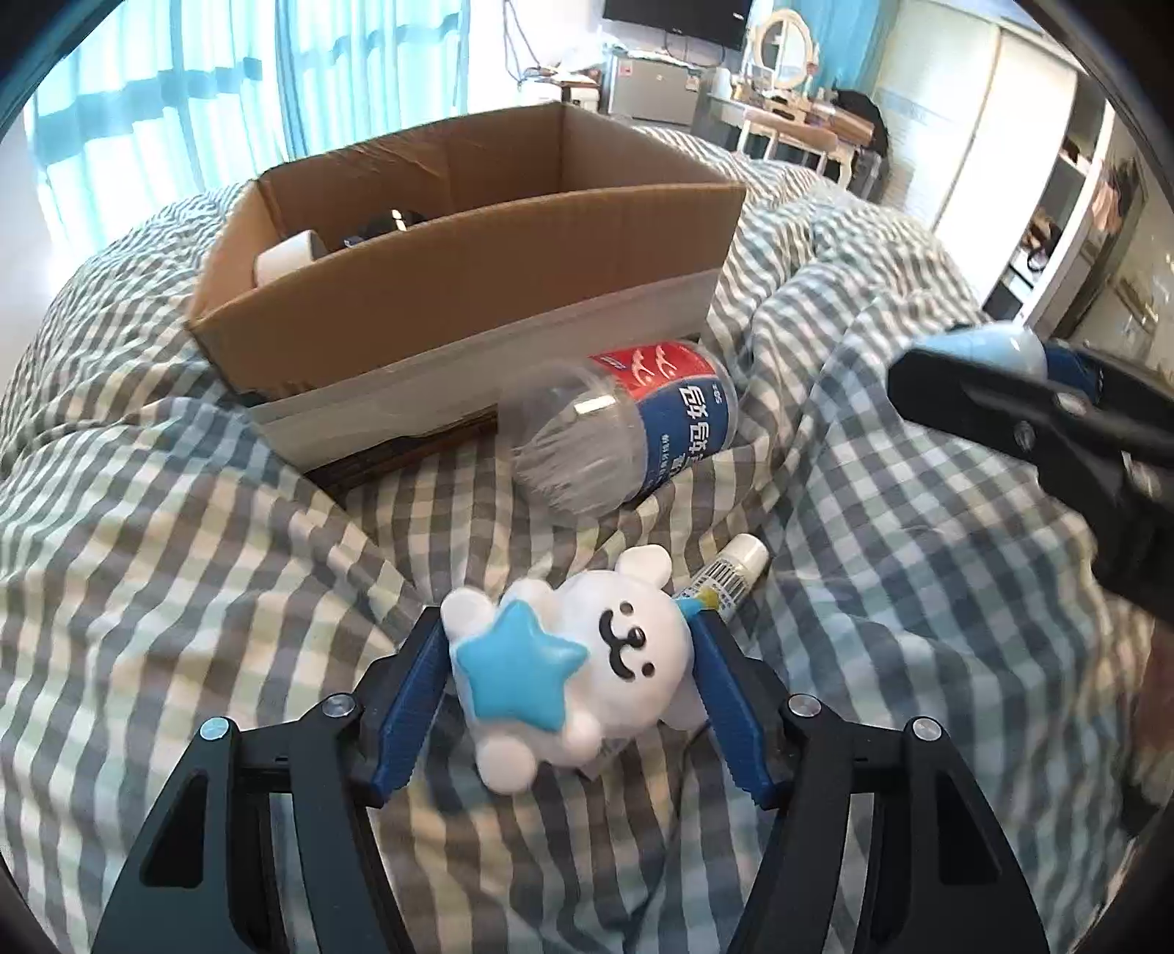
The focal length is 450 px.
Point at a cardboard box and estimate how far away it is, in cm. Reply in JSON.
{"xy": [572, 236], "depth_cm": 13.2}
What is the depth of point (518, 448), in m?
0.16
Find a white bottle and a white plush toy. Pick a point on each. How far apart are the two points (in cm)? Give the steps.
White bottle: at (596, 432), depth ≈ 15.7 cm
White plush toy: at (580, 664), depth ≈ 9.7 cm
Offset in the image plane ≈ 6.1 cm
Depth offset = 15.7 − 9.7 = 6.0 cm
Total distance = √(offset in the image plane² + depth offset²) = √(6.1² + 6.0²) = 8.6 cm
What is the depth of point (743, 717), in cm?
7.4
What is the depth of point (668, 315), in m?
0.19
